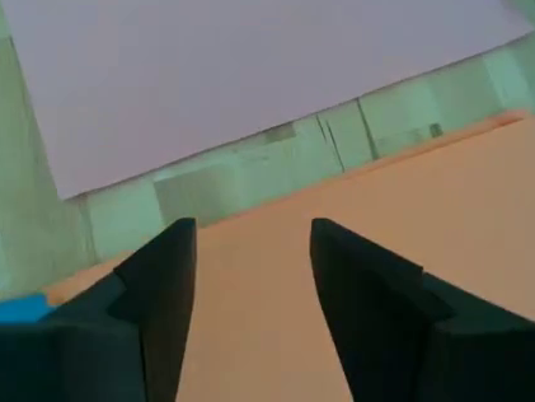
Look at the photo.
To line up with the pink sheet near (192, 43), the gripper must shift left.
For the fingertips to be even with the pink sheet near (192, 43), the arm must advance 16.2cm.
